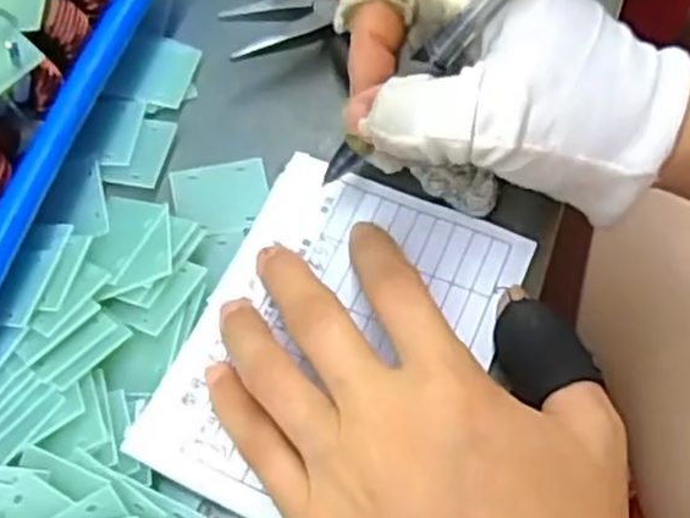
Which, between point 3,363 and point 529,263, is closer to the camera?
point 3,363

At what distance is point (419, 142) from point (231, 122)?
108 mm

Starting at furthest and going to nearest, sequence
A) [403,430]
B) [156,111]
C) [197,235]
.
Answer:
[156,111], [197,235], [403,430]

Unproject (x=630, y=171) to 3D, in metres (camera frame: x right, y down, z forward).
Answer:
(0.087, -0.026, 0.254)

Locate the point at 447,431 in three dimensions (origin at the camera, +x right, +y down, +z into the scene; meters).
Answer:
(0.028, 0.047, 0.218)

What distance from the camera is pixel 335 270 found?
288 millimetres

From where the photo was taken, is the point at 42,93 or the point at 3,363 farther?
the point at 42,93

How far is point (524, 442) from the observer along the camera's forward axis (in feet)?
0.722

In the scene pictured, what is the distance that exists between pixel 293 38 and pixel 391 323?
0.131 metres

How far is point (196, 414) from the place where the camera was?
25.4 centimetres

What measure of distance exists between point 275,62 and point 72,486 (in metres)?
0.181

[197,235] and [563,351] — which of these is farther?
[197,235]

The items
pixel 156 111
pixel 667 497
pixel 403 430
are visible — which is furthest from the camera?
pixel 667 497

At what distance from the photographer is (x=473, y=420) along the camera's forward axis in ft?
0.721

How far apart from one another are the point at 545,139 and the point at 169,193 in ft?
0.446

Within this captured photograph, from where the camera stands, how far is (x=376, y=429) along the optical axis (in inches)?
8.74

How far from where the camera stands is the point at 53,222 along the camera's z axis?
0.953 feet

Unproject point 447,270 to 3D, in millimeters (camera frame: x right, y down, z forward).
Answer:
(36, 5, 287)

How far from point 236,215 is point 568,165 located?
0.388ft

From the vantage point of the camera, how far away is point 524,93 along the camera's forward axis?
24.1cm

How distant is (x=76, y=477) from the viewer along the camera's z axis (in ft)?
0.780

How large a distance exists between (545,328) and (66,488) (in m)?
0.152

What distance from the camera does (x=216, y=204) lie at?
304 mm
